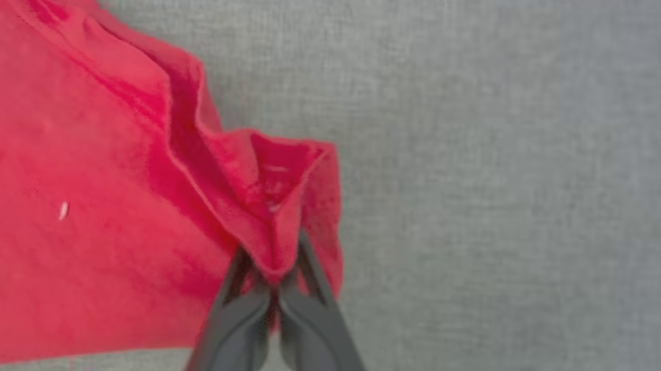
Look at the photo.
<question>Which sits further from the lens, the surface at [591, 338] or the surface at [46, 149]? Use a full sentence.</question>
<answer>Of the surface at [46, 149] and the surface at [591, 338], the more remote from the camera is the surface at [591, 338].</answer>
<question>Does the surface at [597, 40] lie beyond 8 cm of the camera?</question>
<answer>yes</answer>
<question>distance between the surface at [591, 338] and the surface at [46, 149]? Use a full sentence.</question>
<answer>The surface at [591, 338] and the surface at [46, 149] are 21.9 cm apart.</answer>
